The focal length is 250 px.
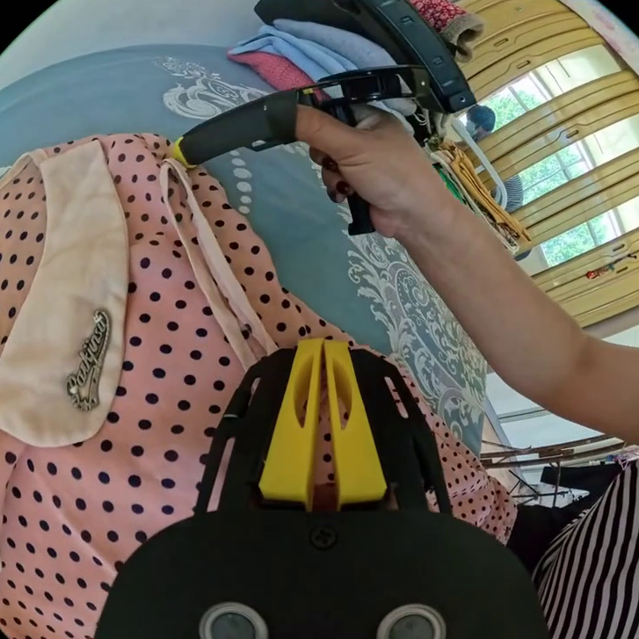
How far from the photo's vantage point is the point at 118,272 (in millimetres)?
110

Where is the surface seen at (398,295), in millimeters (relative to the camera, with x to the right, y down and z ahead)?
(96, -30, 294)

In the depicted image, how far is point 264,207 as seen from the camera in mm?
216

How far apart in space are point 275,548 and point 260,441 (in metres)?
0.035

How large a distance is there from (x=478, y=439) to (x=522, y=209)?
3.956 ft

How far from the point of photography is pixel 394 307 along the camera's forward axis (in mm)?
278

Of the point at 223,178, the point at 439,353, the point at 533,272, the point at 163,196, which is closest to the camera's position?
the point at 163,196

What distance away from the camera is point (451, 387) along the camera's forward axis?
0.294 meters

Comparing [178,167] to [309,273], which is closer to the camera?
[178,167]

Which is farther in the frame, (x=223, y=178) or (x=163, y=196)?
(x=223, y=178)

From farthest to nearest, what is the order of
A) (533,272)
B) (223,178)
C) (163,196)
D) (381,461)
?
1. (533,272)
2. (223,178)
3. (163,196)
4. (381,461)

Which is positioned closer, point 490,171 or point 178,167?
point 178,167

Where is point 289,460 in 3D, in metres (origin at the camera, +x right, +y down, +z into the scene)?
(-0.009, 0.041, 0.065)

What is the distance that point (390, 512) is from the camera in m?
0.046

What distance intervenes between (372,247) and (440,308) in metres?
0.154

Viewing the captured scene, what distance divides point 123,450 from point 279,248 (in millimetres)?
182

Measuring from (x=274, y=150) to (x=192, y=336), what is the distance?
0.256m

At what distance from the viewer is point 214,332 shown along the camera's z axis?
0.138 meters

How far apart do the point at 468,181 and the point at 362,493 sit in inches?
29.73

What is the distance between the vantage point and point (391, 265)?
0.312 m

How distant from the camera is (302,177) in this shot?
0.273 m

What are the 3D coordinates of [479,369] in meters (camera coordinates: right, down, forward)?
(0.283, 0.081, 0.377)

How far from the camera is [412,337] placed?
27.8 centimetres
